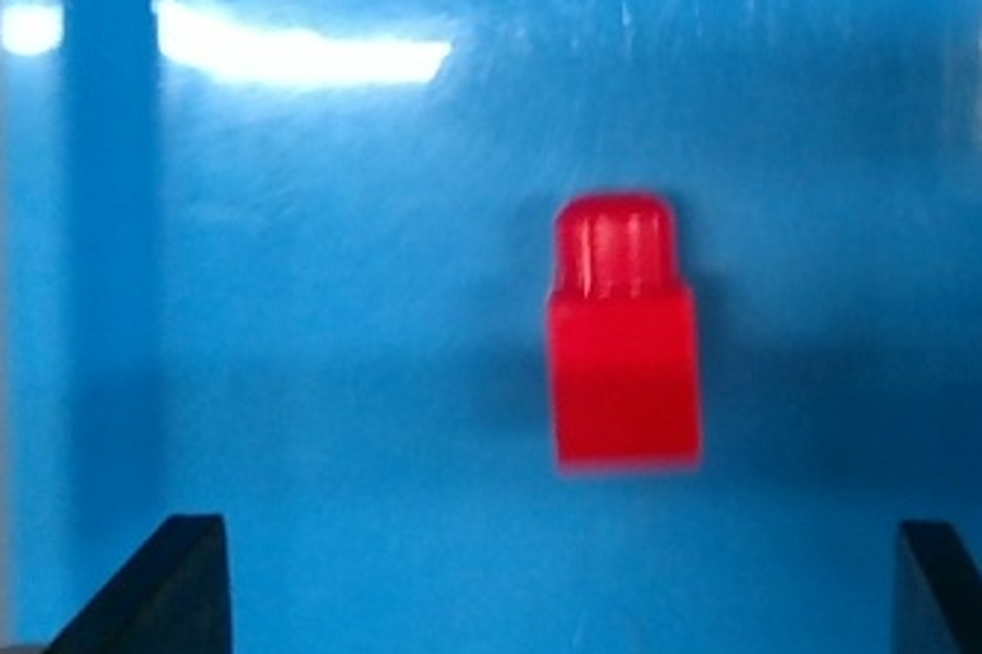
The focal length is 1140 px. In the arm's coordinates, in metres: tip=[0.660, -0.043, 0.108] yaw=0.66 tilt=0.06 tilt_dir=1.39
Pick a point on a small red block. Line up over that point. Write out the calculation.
Small red block: pixel (618, 316)
Where the gripper would land: (567, 447)
Offset right in the image ≈ 0.011 m
Offset up in the image ≈ 0.027 m
Image right, in the arm's axes = (cos(yaw), sin(yaw)) = (cos(0.66), sin(0.66)) = (0.790, 0.613)
Image up, in the arm's axes = (-sin(yaw), cos(yaw)) = (-0.613, 0.790)
Move = offset right × image right + offset up × image up = 0.011 × (0.790, 0.613) + 0.027 × (-0.613, 0.790) = (-0.008, 0.028) m
Goal = tip + move = (0.660, -0.043) + (-0.008, 0.028) = (0.652, -0.015) m
Distance to move = √((-0.008)² + 0.028²) = 0.029 m
Lined up to begin with (within 0.02 m)? 0.029 ≥ 0.02, so no
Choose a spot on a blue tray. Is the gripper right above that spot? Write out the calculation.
Blue tray: pixel (320, 45)
Where the gripper would land: (567, 447)
Offset right in the image ≈ -0.054 m
Offset up in the image ≈ 0.085 m
Image right, in the arm's axes = (cos(yaw), sin(yaw)) = (cos(0.66), sin(0.66)) = (0.790, 0.613)
Image up, in the arm's axes = (-sin(yaw), cos(yaw)) = (-0.613, 0.790)
Move = offset right × image right + offset up × image up = -0.054 × (0.790, 0.613) + 0.085 × (-0.613, 0.790) = (-0.095, 0.034) m
Goal = tip + move = (0.660, -0.043) + (-0.095, 0.034) = (0.565, -0.009) m
Distance to move = √((-0.095)² + 0.034²) = 0.101 m
Lined up (within 0.02 m)? 0.101 ≥ 0.02, so no
